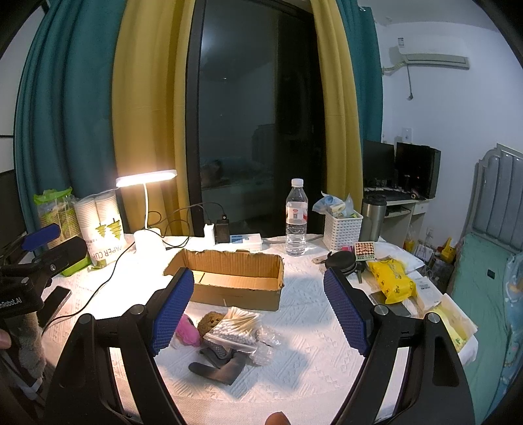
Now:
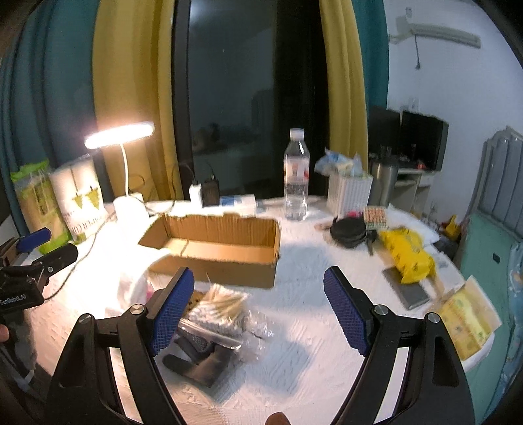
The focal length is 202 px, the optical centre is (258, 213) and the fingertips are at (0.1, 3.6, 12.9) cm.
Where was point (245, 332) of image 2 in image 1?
[258, 342]
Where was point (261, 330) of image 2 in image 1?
[270, 339]
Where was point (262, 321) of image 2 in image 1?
[271, 333]
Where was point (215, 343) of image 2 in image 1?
[234, 350]
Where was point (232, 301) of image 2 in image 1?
[247, 318]
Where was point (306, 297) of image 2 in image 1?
[305, 318]
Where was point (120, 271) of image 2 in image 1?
[140, 294]
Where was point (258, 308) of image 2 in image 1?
[267, 324]
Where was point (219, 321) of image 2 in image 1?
[238, 333]
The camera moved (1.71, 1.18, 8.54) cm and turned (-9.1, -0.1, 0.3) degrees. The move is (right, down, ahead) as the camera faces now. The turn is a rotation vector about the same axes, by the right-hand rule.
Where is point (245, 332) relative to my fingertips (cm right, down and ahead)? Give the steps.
Same point in image 1: (258, 342)
Lens distortion: too large to triangulate
Estimated depth ≈ 21.2 cm
Right of the camera ≈ -1.5 cm
Down from the camera ≈ 14.3 cm
Offset = (right, down, depth) − fingertips = (-1.5, 14.3, 21.2) − (0.1, 3.6, 12.9) = (-1.6, 10.7, 8.3) cm
Would closing now pinch that exact spot? no
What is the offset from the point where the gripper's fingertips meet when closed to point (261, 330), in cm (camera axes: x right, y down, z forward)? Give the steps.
Same point in image 1: (270, 339)
Lens distortion: too large to triangulate
Estimated depth ≈ 21.8 cm
Right of the camera ≈ 0.4 cm
Down from the camera ≈ 14.3 cm
Offset = (right, down, depth) − fingertips = (0.4, 14.3, 21.8) − (0.1, 3.6, 12.9) = (0.3, 10.7, 8.9) cm
Would closing now pinch that exact spot? no
